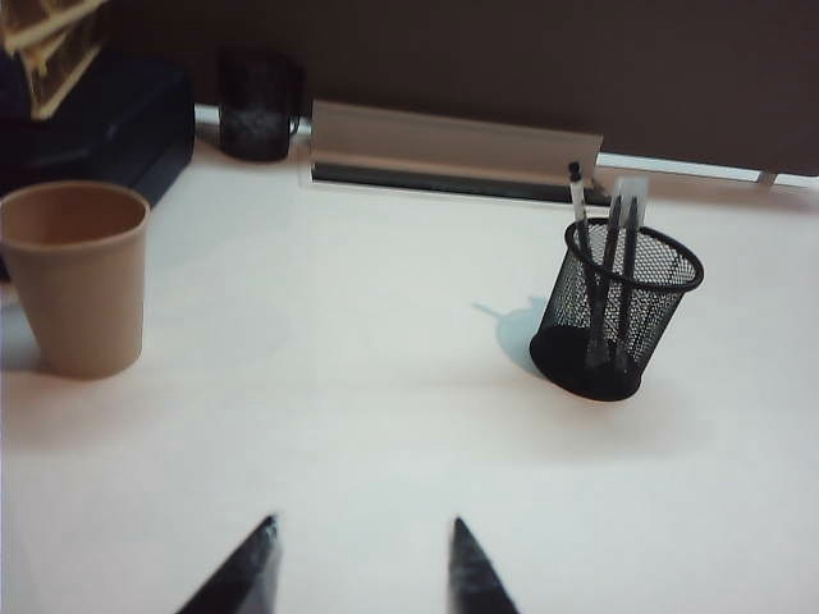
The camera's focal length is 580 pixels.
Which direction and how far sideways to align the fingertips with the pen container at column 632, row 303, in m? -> Maybe 0.138 m to the right.
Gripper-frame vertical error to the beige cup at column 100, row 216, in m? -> Move 0.039 m down.
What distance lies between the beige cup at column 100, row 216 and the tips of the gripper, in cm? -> 31.7 cm.
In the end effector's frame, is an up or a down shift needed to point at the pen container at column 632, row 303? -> You'd move down.
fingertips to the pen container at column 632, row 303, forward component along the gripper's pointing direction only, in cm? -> I'd say 25.2 cm.
